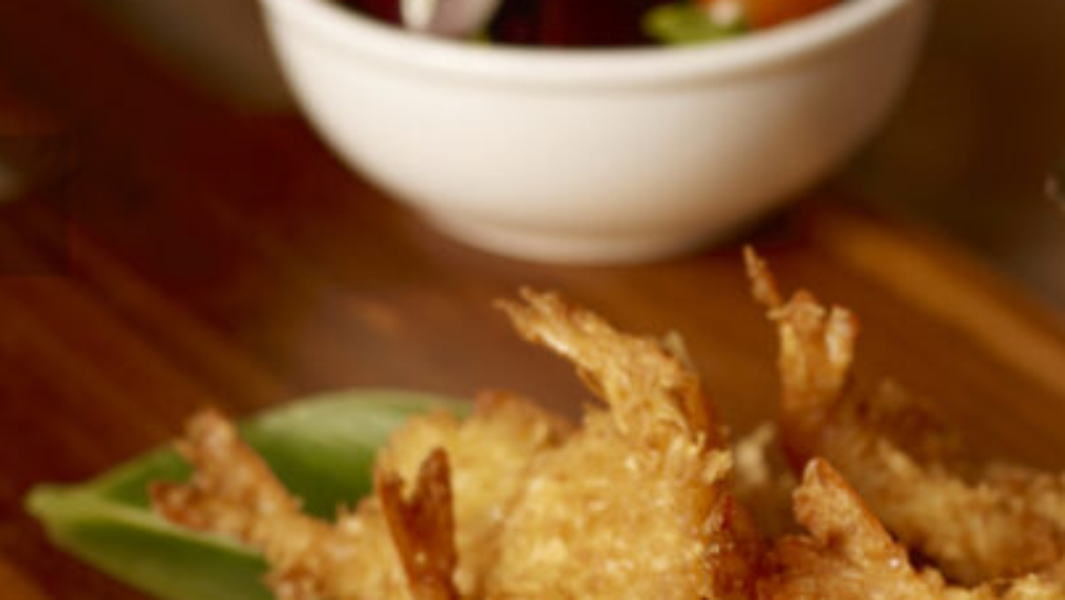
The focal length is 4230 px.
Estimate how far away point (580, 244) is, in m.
0.777
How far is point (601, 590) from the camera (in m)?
0.602
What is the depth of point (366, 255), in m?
0.786
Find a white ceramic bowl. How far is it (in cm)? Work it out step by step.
Location: (598, 112)
Edges: (307, 112), (899, 96)
Apparent size = √((899 − 307)² + (112 − 96)²) = 592 px
Physical size ≈ 10.5 cm
Distance from the camera = focal length × physical size / apparent size = 4230 × 10.5 / 592 = 75.0 cm
